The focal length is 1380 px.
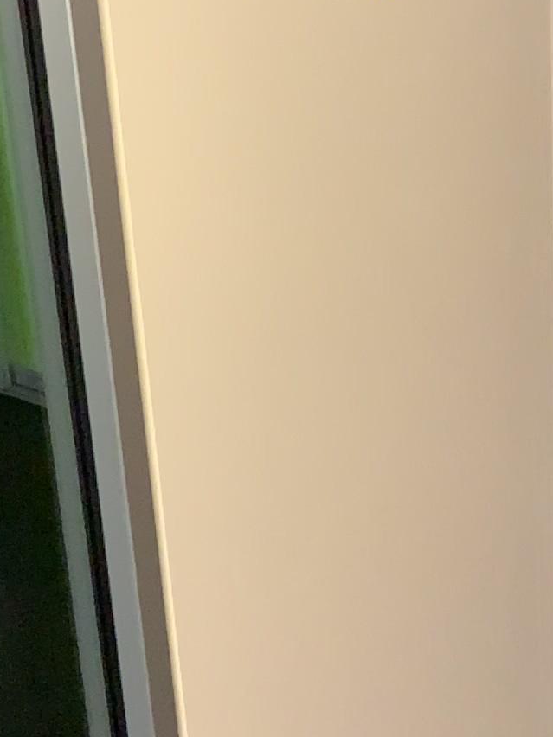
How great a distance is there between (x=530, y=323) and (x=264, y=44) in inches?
26.6

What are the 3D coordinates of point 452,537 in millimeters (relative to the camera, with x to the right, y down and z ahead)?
(209, 200, 1713)

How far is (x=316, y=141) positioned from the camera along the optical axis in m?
1.33

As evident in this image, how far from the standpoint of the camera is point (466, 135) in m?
1.57

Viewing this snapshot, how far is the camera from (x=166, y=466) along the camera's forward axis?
1.26 m

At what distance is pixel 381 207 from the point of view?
57.1 inches

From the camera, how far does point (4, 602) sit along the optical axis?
9.39 feet

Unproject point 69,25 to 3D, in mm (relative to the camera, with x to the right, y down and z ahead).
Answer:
(-161, -268, 1057)

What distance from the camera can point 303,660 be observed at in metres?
1.49

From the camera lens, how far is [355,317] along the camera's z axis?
1447mm

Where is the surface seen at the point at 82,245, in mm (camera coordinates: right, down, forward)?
(-159, -100, 1126)

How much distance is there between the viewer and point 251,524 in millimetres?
1384

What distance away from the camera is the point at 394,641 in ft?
5.39
